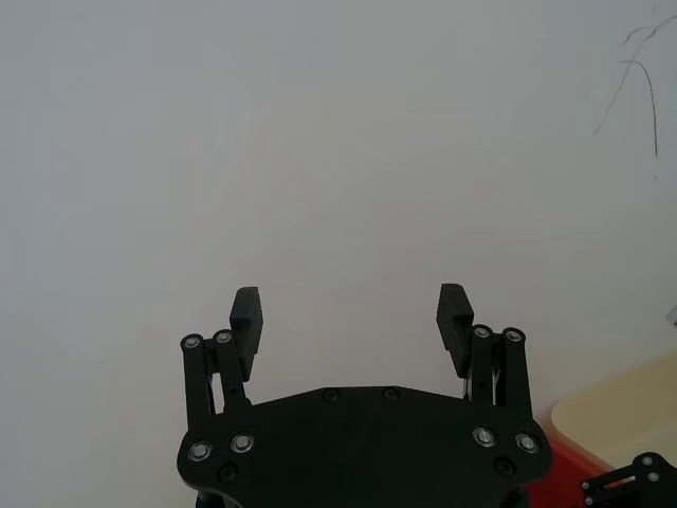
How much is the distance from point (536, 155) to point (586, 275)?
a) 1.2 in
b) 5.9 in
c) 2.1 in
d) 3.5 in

b

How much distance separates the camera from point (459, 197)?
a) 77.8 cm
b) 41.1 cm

b

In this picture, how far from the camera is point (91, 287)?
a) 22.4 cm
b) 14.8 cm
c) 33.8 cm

c

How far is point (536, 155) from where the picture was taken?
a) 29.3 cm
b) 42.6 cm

b

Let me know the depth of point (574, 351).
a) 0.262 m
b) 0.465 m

b

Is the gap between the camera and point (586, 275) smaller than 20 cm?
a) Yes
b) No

b

